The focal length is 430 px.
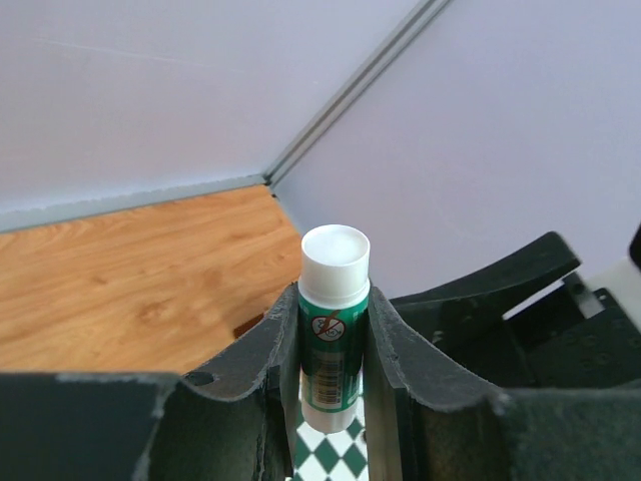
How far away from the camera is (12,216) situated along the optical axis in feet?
1.72

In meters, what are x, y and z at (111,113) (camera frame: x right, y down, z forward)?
(-0.232, -0.141, 0.489)

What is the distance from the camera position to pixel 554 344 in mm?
206

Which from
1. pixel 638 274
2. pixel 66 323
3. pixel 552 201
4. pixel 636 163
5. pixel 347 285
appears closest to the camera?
pixel 347 285

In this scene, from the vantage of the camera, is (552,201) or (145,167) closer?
(145,167)

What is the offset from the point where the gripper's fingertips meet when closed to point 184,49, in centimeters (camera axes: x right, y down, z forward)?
(-15.1, -22.6, 32.5)

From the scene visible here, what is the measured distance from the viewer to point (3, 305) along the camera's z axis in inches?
17.84

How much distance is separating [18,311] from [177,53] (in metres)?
0.32

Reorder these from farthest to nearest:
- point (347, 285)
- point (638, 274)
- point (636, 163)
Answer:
1. point (636, 163)
2. point (638, 274)
3. point (347, 285)

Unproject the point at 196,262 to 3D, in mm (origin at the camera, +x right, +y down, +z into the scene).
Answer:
(-183, 32, 651)

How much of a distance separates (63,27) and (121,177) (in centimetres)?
26.4

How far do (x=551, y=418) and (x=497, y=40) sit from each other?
2.489 feet

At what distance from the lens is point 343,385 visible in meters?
0.13

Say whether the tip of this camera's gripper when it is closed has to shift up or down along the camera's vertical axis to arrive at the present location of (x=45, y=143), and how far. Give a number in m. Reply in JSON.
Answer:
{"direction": "up", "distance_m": 0.121}

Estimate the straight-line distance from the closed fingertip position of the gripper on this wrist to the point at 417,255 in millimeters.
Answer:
692

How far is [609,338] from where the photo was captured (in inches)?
7.51

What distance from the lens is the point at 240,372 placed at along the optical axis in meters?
0.08

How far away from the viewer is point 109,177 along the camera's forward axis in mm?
591

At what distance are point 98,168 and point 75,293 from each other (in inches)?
6.36

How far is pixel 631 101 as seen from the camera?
1.950 feet

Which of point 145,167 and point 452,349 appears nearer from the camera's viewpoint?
point 452,349

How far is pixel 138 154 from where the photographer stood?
589 millimetres

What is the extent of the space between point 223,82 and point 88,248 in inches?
10.64

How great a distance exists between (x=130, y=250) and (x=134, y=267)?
0.086ft

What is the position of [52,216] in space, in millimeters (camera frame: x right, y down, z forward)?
(-336, -30, 554)

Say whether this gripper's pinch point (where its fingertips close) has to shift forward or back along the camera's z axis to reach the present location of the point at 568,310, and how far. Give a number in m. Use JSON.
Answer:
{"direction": "forward", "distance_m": 0.066}

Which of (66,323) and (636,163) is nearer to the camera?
(66,323)
